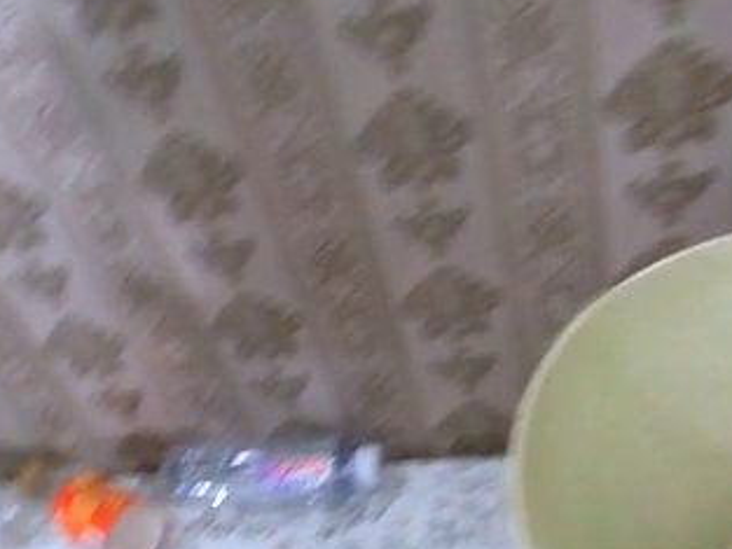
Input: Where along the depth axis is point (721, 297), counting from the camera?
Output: 0.439 m
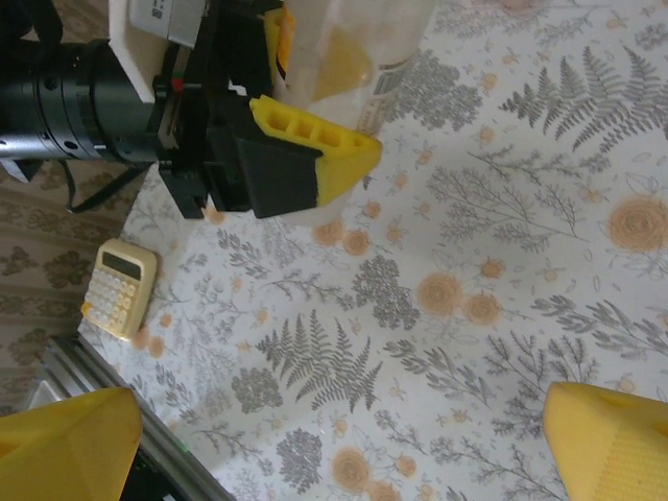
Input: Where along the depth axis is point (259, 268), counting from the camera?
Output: 0.502 m
